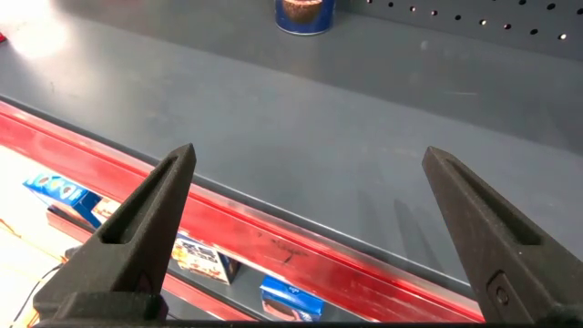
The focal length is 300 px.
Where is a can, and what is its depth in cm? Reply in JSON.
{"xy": [302, 15], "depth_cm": 30.9}
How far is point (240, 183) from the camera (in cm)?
20.2
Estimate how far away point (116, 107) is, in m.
0.241
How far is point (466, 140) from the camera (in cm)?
23.3
